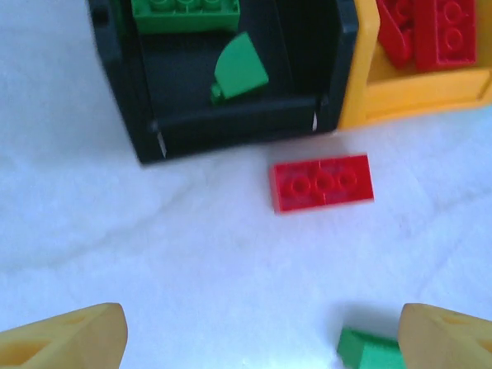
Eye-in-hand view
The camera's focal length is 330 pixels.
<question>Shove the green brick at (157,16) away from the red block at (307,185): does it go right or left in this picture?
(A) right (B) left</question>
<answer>B</answer>
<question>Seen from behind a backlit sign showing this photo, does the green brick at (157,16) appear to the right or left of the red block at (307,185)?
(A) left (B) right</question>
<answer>B</answer>
